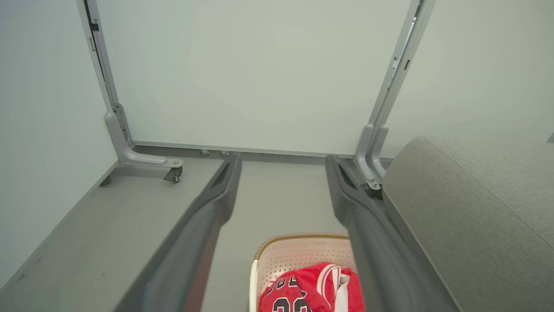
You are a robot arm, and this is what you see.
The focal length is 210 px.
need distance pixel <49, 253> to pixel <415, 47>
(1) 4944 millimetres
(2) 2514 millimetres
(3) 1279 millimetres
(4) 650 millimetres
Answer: (3) 1279 millimetres
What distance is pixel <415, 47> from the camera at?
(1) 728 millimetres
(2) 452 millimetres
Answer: (1) 728 millimetres
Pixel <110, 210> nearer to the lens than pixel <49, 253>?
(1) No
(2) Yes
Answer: (1) No
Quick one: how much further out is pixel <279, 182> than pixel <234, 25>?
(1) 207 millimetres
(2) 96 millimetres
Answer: (1) 207 millimetres
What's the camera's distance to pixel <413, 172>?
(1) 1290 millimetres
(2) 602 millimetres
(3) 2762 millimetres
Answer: (2) 602 millimetres
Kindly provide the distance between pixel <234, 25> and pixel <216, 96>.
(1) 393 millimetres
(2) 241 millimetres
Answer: (2) 241 millimetres
